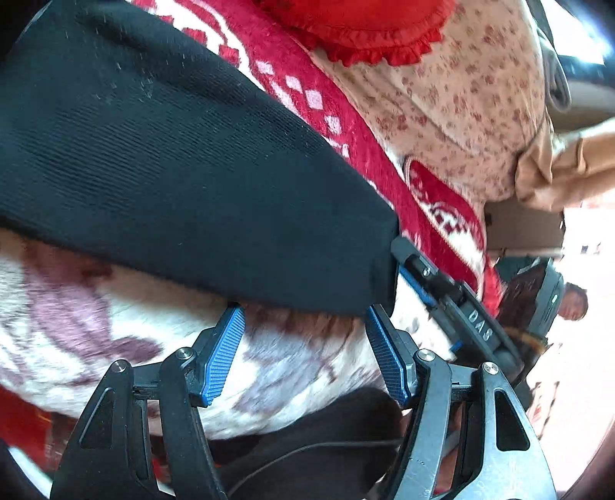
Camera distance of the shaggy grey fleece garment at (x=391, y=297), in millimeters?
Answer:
No shaggy grey fleece garment in view.
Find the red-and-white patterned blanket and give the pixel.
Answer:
(x=288, y=369)
